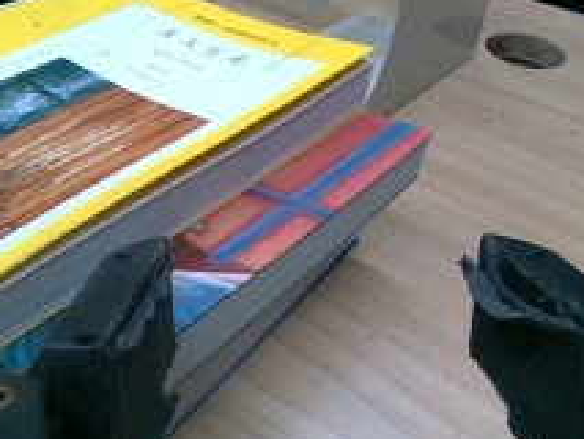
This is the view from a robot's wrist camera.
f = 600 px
Query: Which of the spot at pixel (497, 248) and the spot at pixel (281, 226) is at the front, depth-wise?
Result: the spot at pixel (497, 248)
Query: The spot at pixel (12, 305) and the spot at pixel (418, 218): which is further from the camera?
Result: the spot at pixel (418, 218)
Query: Please compute the straight-line distance between the spot at pixel (141, 179) and the spot at pixel (429, 209). A rough figure will do.
Result: 148 mm
Query: From the camera's viewpoint, is the spot at pixel (429, 209) closer in than the spot at pixel (324, 67)? True or false?
Result: false
Query: How far into the scene is the spot at pixel (141, 179), counting from the camera? A rough figure will do.
Result: 150 mm
Query: Next, the distance between the spot at pixel (324, 67) and the spot at pixel (12, 305). A rough figure will do.
Result: 118 mm
